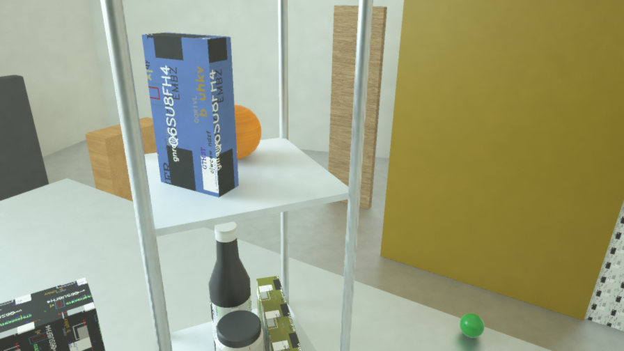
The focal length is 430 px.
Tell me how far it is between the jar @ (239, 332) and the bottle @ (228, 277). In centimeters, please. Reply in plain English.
About 7.7 cm.

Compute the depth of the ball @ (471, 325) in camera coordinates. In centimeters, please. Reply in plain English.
Estimated at 71.2 cm.

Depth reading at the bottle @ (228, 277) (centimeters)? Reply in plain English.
It's 59.7 cm away.

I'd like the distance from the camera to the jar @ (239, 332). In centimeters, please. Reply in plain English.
Close to 55.9 cm.

